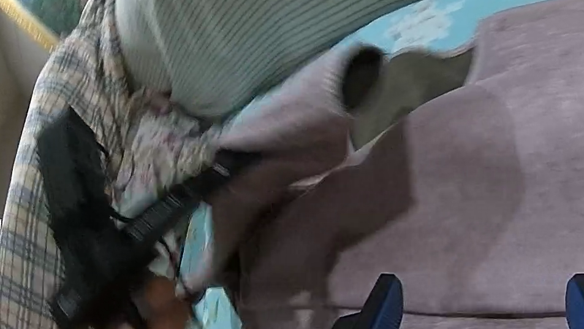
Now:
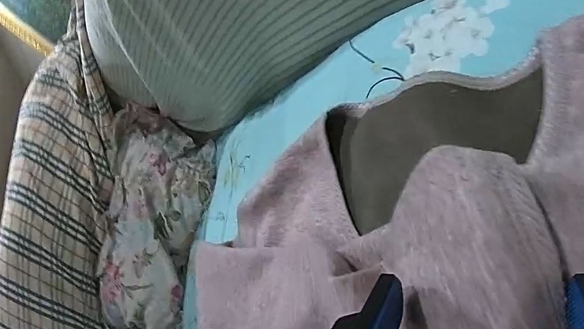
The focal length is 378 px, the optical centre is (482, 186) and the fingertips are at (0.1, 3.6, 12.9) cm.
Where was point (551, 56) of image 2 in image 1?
[481, 34]
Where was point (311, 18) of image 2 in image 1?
[322, 18]
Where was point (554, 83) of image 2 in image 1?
[482, 49]
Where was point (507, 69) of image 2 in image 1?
[460, 44]
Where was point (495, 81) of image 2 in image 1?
[452, 52]
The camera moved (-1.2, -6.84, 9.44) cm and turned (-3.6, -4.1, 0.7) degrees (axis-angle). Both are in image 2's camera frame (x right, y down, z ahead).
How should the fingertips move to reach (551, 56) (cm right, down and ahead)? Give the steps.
In image 1: (481, 34)
Lens distortion: too large to triangulate
Depth by eye ≈ 15.1 cm
Right of the camera ≈ 2.9 cm
Down from the camera ≈ -5.5 cm
From the fingertips = (right, down, depth) - fingertips = (2.9, -5.5, 15.1) - (0.1, 3.6, 12.9) = (2.8, -9.1, 2.2) cm
Would the fingertips close on that exact spot? no
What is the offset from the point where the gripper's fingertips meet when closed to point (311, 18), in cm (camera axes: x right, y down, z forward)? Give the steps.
In image 1: (322, 18)
Lens distortion: too large to triangulate
Depth by eye ≈ 24.6 cm
Right of the camera ≈ -13.0 cm
Down from the camera ≈ -12.7 cm
From the fingertips = (right, down, depth) - fingertips = (-13.0, -12.7, 24.6) - (0.1, 3.6, 12.9) = (-13.1, -16.3, 11.7) cm
Would the fingertips close on that exact spot? no
